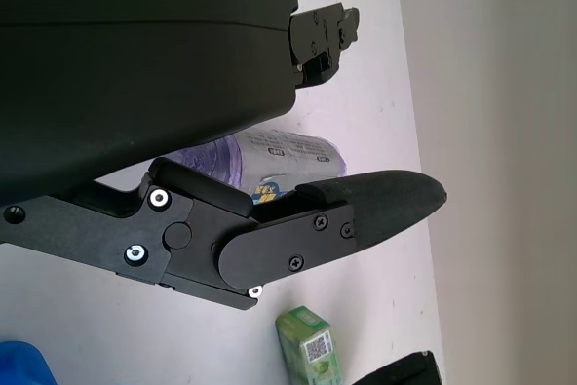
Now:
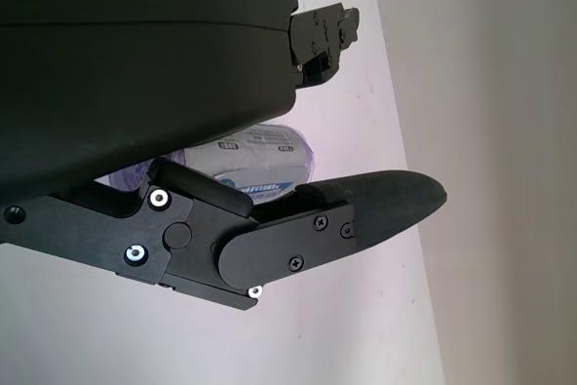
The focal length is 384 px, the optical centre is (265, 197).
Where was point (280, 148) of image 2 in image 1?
[318, 158]
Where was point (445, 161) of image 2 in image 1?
[460, 177]
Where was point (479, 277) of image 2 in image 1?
[486, 292]
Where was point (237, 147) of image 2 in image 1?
[283, 154]
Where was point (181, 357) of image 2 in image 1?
[215, 349]
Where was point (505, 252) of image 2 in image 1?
[513, 269]
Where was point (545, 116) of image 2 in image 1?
[560, 139]
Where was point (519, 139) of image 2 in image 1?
[533, 160]
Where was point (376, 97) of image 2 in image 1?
[397, 112]
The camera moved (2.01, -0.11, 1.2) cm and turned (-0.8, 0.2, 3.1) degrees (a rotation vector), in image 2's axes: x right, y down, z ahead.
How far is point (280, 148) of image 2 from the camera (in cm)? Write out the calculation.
In image 1: (318, 158)
Lens distortion: small
Without the rotation = (318, 158) rotated by (0.8, -0.2, -3.1) degrees = (314, 150)
Parallax in x = 314 - 280 = 34 px
Pixels from centre = 314 - 265 = 49 px
Depth = (focal length · move right - pixels from centre · move ahead) / parallax = (384 · 2.01 - 49 · 1.2) / 34 = (771.84 - 58.8) / 34 = 713.04 / 34 = 21.0 cm
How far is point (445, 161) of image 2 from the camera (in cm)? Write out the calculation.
In image 1: (460, 177)
Lens distortion: small
Without the rotation = (460, 177) rotated by (0.8, -0.2, -3.1) degrees = (457, 161)
Parallax in x = 457 - 445 = 12 px
Pixels from centre = 457 - 265 = 192 px
Depth = (focal length · move right - pixels from centre · move ahead) / parallax = (384 · 2.01 - 192 · 1.2) / 12 = (771.84 - 230.4) / 12 = 541.44 / 12 = 45.1 cm
